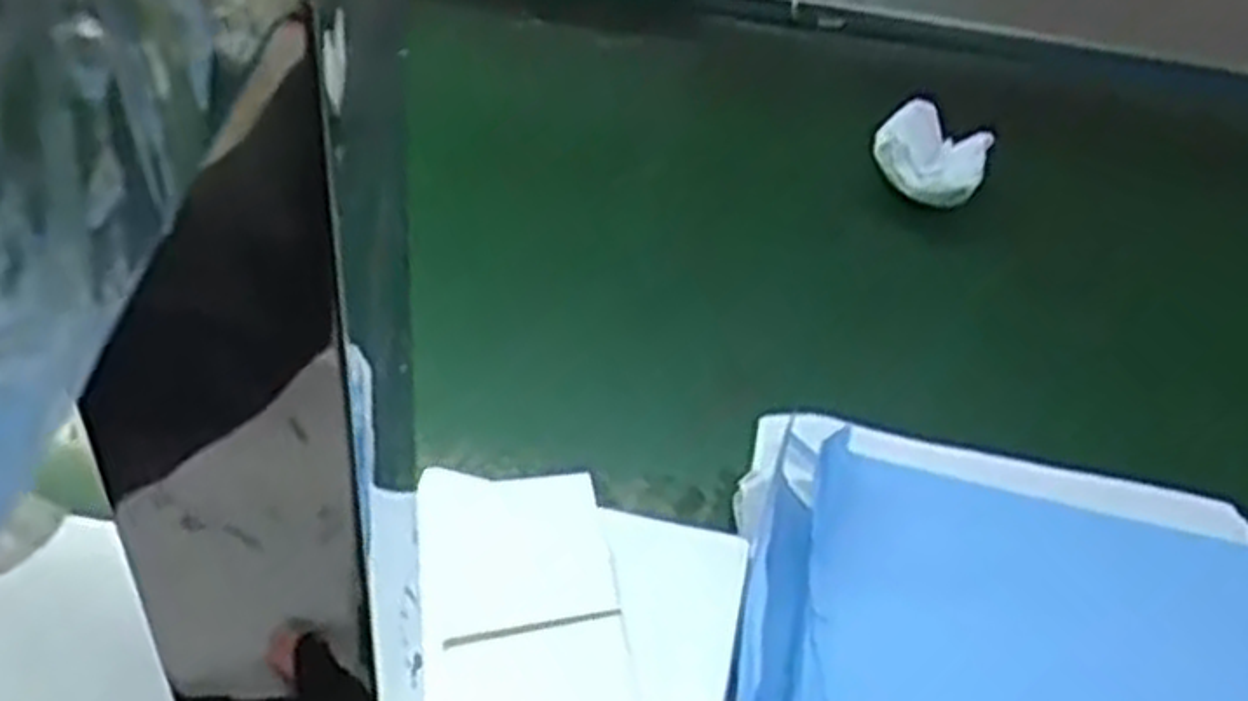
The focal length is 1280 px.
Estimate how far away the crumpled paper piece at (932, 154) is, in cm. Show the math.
Endpoints: (877, 128), (983, 181)
Actual size ≈ 11.1 cm
Apparent size = √((983 − 877)² + (181 − 128)²) = 119 px
Distance = focal length × actual size / apparent size = 1280 × 11.1 / 119 = 119.4 cm
